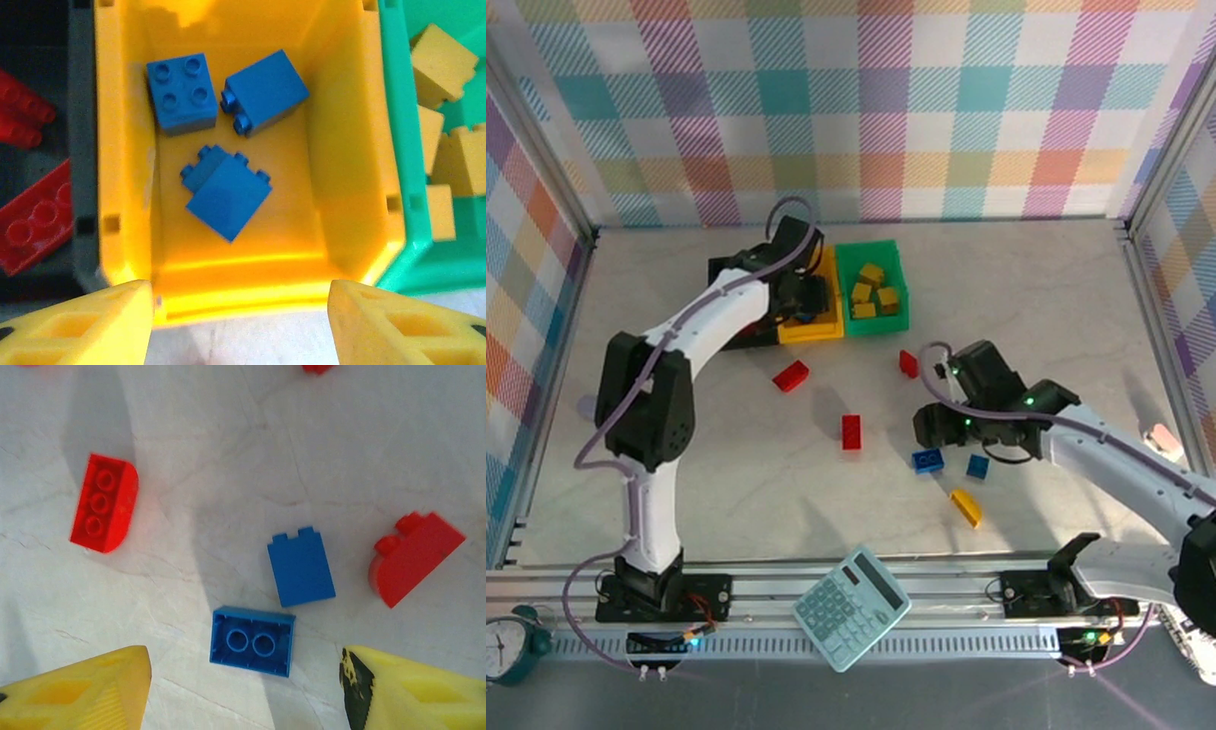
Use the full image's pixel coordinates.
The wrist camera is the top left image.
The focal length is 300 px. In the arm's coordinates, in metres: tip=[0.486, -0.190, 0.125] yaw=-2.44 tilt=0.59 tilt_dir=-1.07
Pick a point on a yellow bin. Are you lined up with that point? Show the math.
Yellow bin: at (346, 152)
Spot straight below the gripper: (220, 260)
Gap right in the image ≈ 0.059 m
Gap up in the image ≈ 0.056 m
Image right, in the arm's axes = (cos(yaw), sin(yaw)) = (cos(-2.44), sin(-2.44)) = (-0.764, -0.645)
Image up, in the arm's axes = (-sin(yaw), cos(yaw)) = (0.645, -0.764)
Move = gap right * image right + gap up * image up = 0.059 * (-0.764, -0.645) + 0.056 * (0.645, -0.764) = (-0.009, -0.081) m
Target = tip + move = (0.486, -0.190) + (-0.009, -0.081) = (0.477, -0.271) m
Distance to move = sqrt((-0.009)^2 + (-0.081)^2) = 0.081 m
Lined up (within 0.02 m)? 0.081 >= 0.02, so no
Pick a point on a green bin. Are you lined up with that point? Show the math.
Green bin: at (394, 106)
Spot straight below the gripper: (220, 260)
Gap right in the image ≈ 0.069 m
Gap up in the image ≈ 0.071 m
Image right, in the arm's axes = (cos(yaw), sin(yaw)) = (cos(-2.44), sin(-2.44)) = (-0.764, -0.645)
Image up, in the arm's axes = (-sin(yaw), cos(yaw)) = (0.645, -0.764)
Move = gap right * image right + gap up * image up = 0.069 * (-0.764, -0.645) + 0.071 * (0.645, -0.764) = (-0.007, -0.099) m
Target = tip + move = (0.486, -0.190) + (-0.007, -0.099) = (0.479, -0.289) m
Distance to move = sqrt((-0.007)^2 + (-0.099)^2) = 0.099 m
Lined up (within 0.02 m)? 0.099 >= 0.02, so no
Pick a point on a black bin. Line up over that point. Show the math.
Black bin: at (82, 114)
Spot straight below the gripper: (220, 260)
Gap right in the image ≈ -0.058 m
Gap up in the image ≈ 0.063 m
Image right, in the arm's axes = (cos(yaw), sin(yaw)) = (cos(-2.44), sin(-2.44)) = (-0.764, -0.645)
Image up, in the arm's axes = (-sin(yaw), cos(yaw)) = (0.645, -0.764)
Move = gap right * image right + gap up * image up = -0.058 * (-0.764, -0.645) + 0.063 * (0.645, -0.764) = (0.085, -0.011) m
Target = tip + move = (0.486, -0.190) + (0.085, -0.011) = (0.571, -0.201) m
Distance to move = sqrt(0.085^2 + (-0.011)^2) = 0.086 m
Lined up before moving (within 0.02 m)? 0.086 >= 0.02, so no
